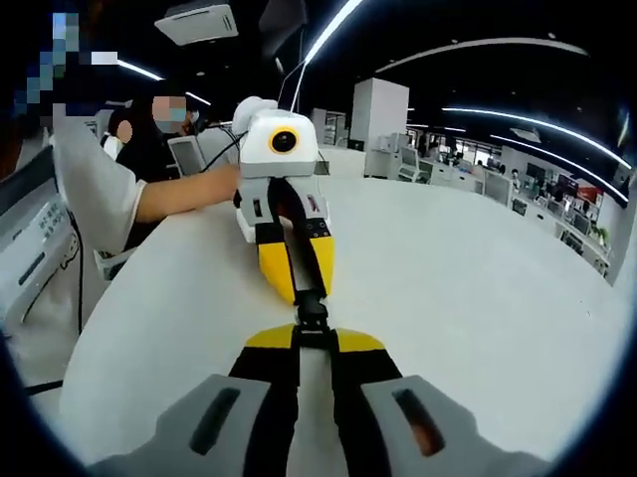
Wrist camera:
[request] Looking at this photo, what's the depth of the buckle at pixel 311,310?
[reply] 143mm
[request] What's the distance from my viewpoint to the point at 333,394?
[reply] 90mm
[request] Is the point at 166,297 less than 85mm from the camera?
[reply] nope
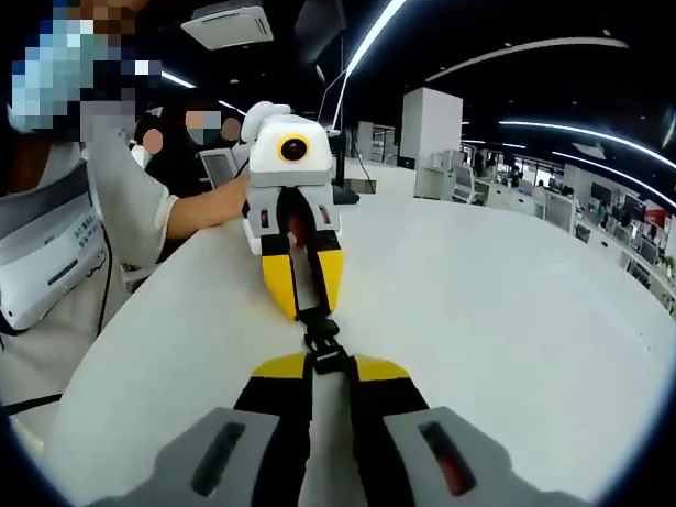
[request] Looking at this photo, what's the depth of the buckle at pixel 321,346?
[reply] 136mm
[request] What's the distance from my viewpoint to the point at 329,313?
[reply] 170mm
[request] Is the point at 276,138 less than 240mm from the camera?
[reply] yep
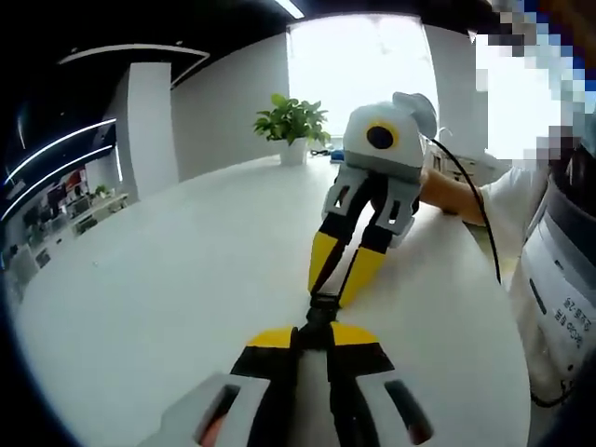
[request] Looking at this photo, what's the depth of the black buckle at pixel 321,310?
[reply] 140mm
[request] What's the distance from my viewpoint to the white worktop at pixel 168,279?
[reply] 188mm
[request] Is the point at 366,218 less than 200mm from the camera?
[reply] nope
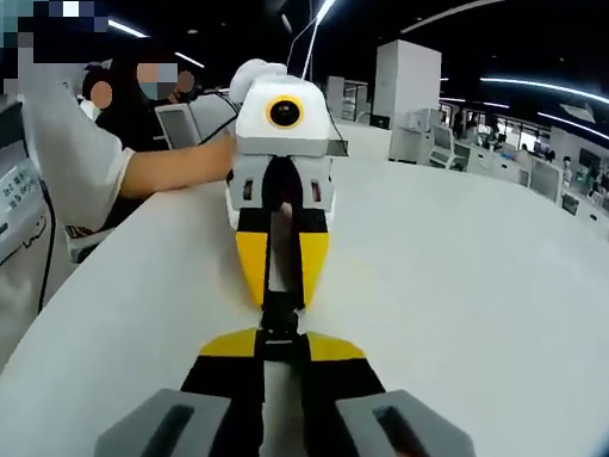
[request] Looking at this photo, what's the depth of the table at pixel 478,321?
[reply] 149mm
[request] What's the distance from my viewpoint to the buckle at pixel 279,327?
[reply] 134mm
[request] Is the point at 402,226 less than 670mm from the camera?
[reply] yep
